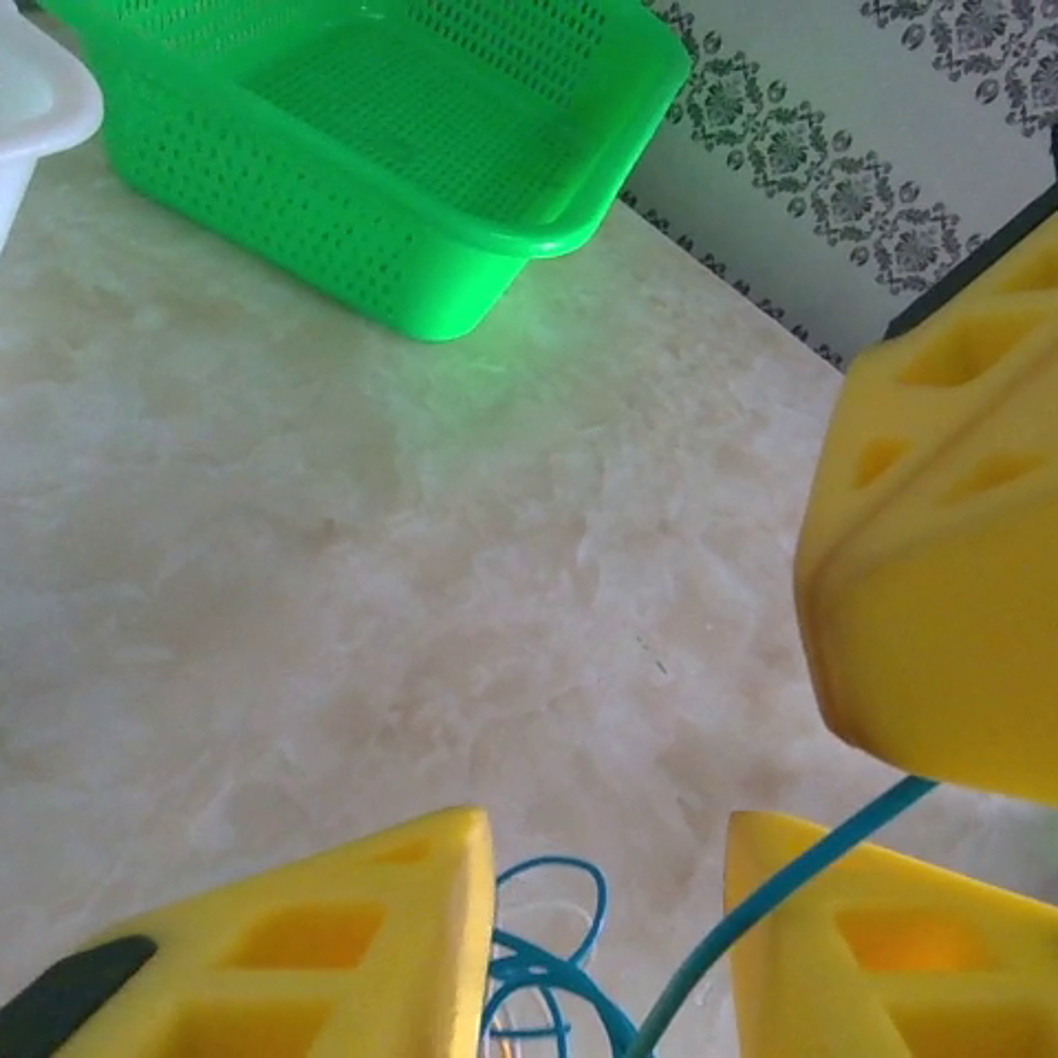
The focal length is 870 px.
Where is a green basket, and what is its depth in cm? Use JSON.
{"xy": [400, 148], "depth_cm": 53.2}
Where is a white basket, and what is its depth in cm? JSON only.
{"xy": [3, 100], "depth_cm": 28.8}
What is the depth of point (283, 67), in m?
0.530
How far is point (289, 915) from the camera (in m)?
0.071
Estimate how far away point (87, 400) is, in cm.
33.8
